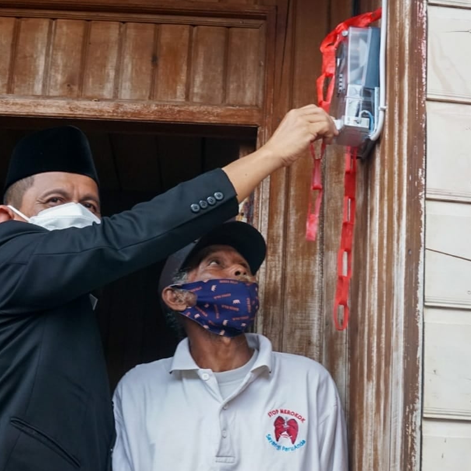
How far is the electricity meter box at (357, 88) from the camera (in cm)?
217.2
